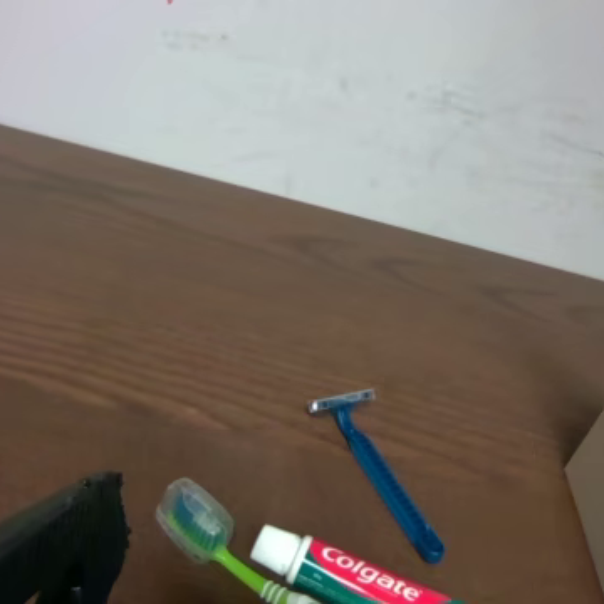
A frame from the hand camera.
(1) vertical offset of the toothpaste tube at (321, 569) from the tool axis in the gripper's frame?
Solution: Down by 139mm.
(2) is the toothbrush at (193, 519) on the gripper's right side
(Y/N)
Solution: N.
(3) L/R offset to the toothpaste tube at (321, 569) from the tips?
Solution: Left by 23mm.
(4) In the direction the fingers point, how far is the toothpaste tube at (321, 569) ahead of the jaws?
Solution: Approx. 92mm.
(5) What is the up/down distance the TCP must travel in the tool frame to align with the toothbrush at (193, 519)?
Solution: Down by 122mm.
